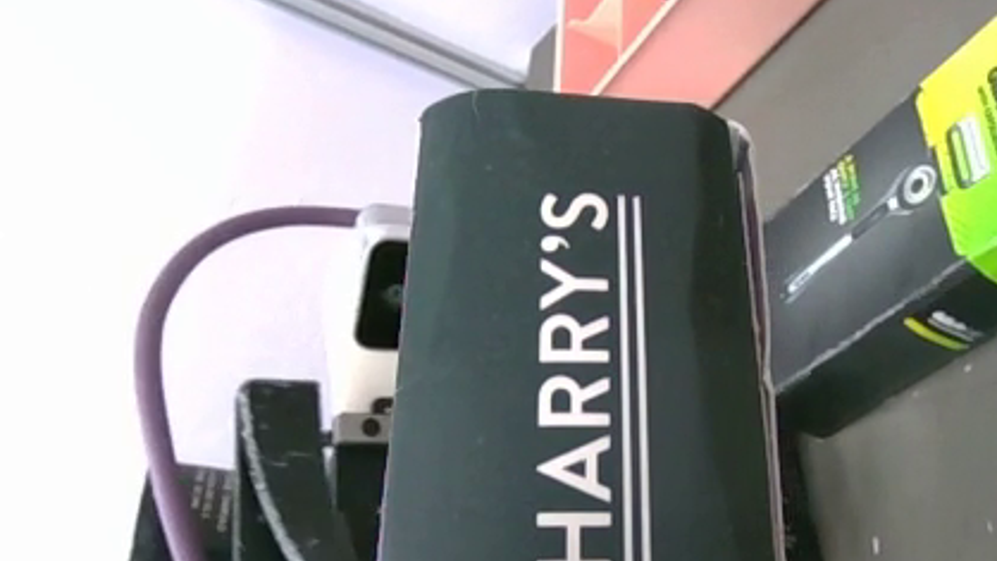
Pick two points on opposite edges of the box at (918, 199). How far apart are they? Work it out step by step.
Physical size ≈ 10.6 cm
Opposite edges: (876, 127), (995, 331)
Size in the image = sqrt((995 - 876)^2 + (331 - 127)^2) = 236 px
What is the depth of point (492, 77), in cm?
108.0
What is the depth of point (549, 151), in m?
0.09
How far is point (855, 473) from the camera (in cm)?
45.4
